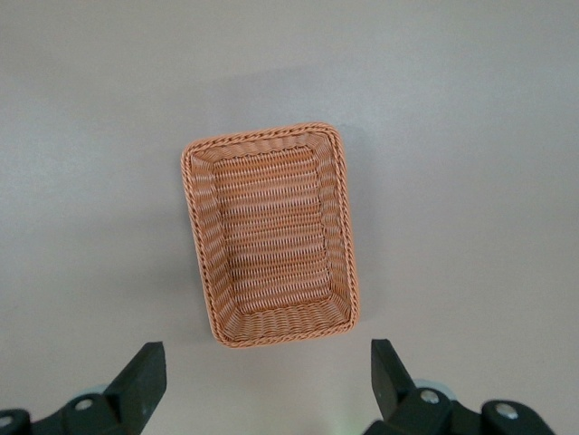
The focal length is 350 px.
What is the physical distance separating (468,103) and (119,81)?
56.7 cm

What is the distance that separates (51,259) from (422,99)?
0.693 meters

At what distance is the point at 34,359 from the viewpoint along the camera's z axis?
2.119ft

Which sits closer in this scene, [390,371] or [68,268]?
[390,371]

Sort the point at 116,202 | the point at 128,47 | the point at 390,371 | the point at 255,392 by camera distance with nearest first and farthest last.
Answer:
1. the point at 390,371
2. the point at 128,47
3. the point at 116,202
4. the point at 255,392

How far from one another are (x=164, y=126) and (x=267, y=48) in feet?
0.686

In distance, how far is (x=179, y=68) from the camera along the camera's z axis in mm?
558

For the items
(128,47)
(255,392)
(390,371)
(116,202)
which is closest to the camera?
(390,371)

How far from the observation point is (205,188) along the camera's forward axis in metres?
0.562

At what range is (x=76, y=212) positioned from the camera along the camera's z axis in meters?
0.599

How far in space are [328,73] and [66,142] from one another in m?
0.448

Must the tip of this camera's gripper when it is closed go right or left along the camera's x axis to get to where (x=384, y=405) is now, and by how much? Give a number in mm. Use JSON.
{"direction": "right", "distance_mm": 45}

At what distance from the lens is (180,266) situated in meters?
0.617

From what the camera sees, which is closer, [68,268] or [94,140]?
[94,140]

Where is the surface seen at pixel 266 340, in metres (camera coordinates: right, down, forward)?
(-0.042, 0.202, 0.582)

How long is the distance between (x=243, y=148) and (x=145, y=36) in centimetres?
23.5

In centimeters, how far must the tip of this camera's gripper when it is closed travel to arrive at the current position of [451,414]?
8.7

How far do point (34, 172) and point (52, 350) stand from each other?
0.327 metres

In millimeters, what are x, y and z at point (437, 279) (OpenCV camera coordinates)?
(260, 108, 623)

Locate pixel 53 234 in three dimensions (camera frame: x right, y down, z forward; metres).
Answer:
(-0.415, 0.027, 0.606)

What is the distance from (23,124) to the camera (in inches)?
22.54

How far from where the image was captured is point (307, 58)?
556 millimetres

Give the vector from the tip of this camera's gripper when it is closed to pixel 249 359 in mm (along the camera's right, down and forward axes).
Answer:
(-68, 201, 486)

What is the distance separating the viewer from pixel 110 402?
111 mm

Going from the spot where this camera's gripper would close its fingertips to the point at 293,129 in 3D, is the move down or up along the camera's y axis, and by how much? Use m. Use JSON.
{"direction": "up", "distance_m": 0.194}

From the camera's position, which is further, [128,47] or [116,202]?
[116,202]

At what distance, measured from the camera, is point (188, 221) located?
60.2cm
